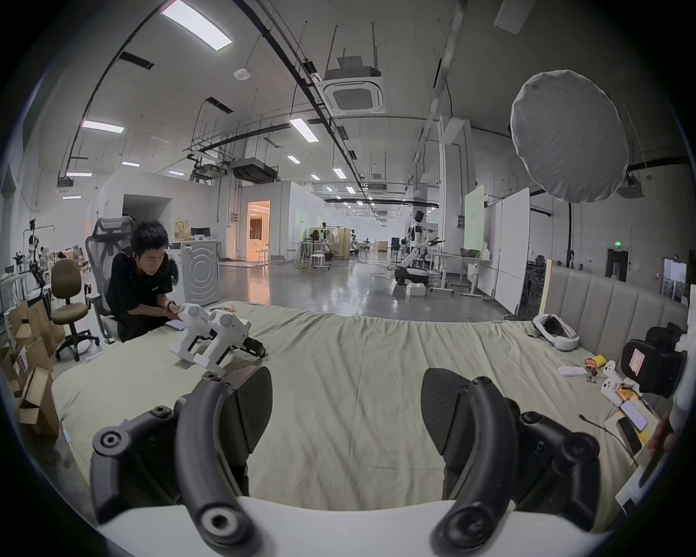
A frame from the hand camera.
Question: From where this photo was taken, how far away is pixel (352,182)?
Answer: 7.409 m

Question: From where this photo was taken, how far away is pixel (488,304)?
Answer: 2.912 m

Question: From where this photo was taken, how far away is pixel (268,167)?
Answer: 6.029 m

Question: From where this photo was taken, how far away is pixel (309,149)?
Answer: 6.158 m

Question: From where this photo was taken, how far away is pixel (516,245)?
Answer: 2.281 m

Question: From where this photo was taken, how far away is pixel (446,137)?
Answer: 3.669 m

